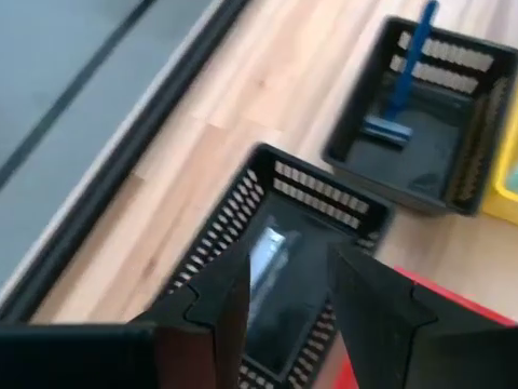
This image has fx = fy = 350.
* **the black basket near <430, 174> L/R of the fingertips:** right
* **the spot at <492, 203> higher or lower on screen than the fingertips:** higher
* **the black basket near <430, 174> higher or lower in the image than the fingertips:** higher
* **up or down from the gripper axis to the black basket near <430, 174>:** down
